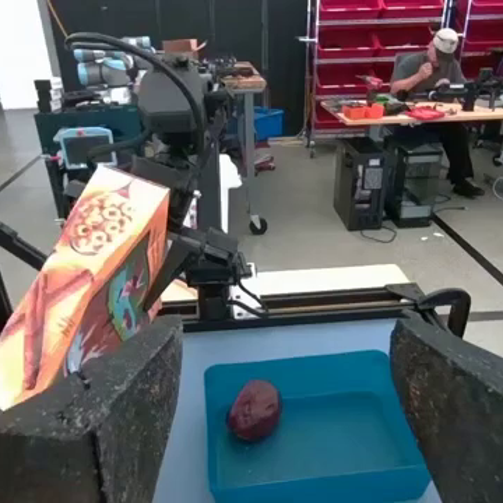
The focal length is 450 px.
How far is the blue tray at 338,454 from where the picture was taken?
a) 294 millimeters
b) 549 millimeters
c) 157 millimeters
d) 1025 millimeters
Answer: b
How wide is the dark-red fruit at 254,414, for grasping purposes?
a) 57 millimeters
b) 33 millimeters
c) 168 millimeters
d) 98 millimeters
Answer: a
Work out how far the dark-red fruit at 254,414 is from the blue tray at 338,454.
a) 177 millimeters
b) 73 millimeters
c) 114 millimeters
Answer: c
